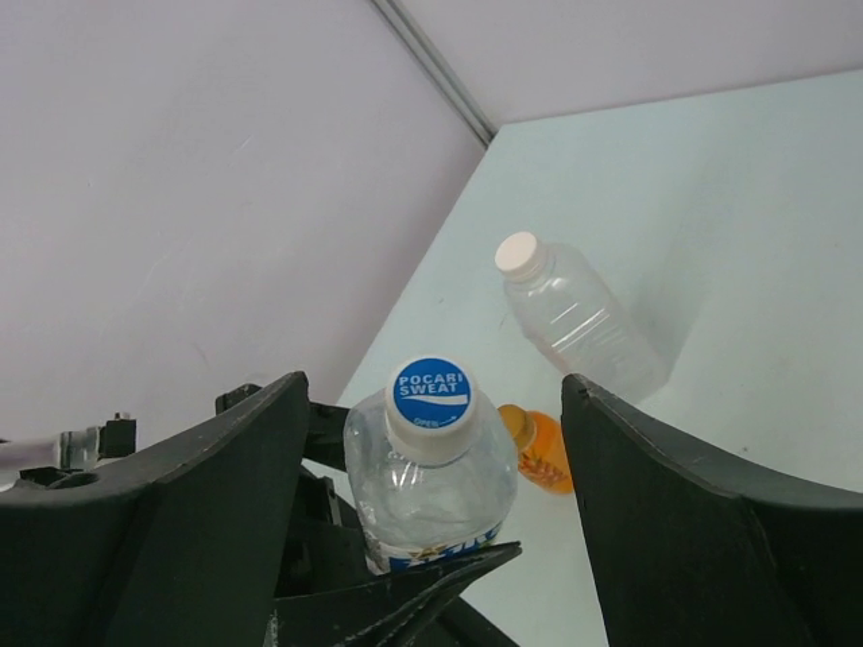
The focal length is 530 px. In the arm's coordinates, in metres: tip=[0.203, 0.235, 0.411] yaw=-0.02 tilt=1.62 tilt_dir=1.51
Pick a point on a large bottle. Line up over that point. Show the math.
Large bottle: at (429, 450)
Spot straight below the gripper: (778, 643)
Error right in the image ≈ -0.026 m
Error up in the image ≈ 0.002 m
Image right, in the arm's axes = (cos(yaw), sin(yaw)) = (cos(-0.02), sin(-0.02)) = (1.000, -0.020)
Image up, in the arm's axes = (-sin(yaw), cos(yaw)) = (0.020, 1.000)
Move = error right × image right + error up × image up = -0.026 × (1.000, -0.020) + 0.002 × (0.020, 1.000) = (-0.026, 0.003) m
Target = tip + move = (0.203, 0.235) + (-0.026, 0.003) = (0.177, 0.238) m
Length of the move = √((-0.026)² + 0.003²) = 0.026 m
Lined up already (within 0.02 m)? 0.026 ≥ 0.02, so no
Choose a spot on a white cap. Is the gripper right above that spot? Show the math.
White cap: at (429, 396)
Spot straight below the gripper: (778, 643)
Error right in the image ≈ -0.016 m
Error up in the image ≈ 0.014 m
Image right, in the arm's axes = (cos(yaw), sin(yaw)) = (cos(-0.02), sin(-0.02)) = (1.000, -0.020)
Image up, in the arm's axes = (-sin(yaw), cos(yaw)) = (0.020, 1.000)
Move = error right × image right + error up × image up = -0.016 × (1.000, -0.020) + 0.014 × (0.020, 1.000) = (-0.016, 0.014) m
Target = tip + move = (0.203, 0.235) + (-0.016, 0.014) = (0.187, 0.249) m
Length of the move = √((-0.016)² + 0.014²) = 0.021 m
Lined up (within 0.02 m)? 0.021 ≥ 0.02, so no
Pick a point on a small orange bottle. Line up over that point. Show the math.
Small orange bottle: at (537, 434)
Spot straight below the gripper: (778, 643)
Error right in the image ≈ -0.112 m
Error up in the image ≈ 0.166 m
Image right, in the arm's axes = (cos(yaw), sin(yaw)) = (cos(-0.02), sin(-0.02)) = (1.000, -0.020)
Image up, in the arm's axes = (-sin(yaw), cos(yaw)) = (0.020, 1.000)
Move = error right × image right + error up × image up = -0.112 × (1.000, -0.020) + 0.166 × (0.020, 1.000) = (-0.109, 0.168) m
Target = tip + move = (0.203, 0.235) + (-0.109, 0.168) = (0.094, 0.403) m
Length of the move = √((-0.109)² + 0.168²) = 0.200 m
Lined up already (within 0.02 m)? 0.200 ≥ 0.02, so no
